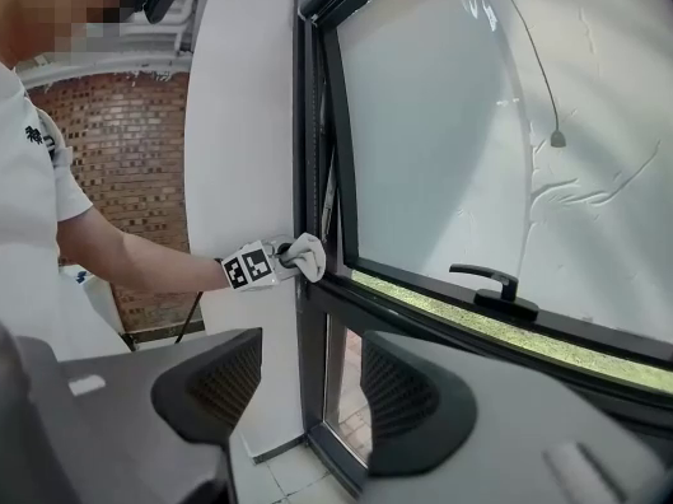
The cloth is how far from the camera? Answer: 40.0 cm, roughly.
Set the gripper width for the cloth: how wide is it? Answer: Maybe 8.7 cm.
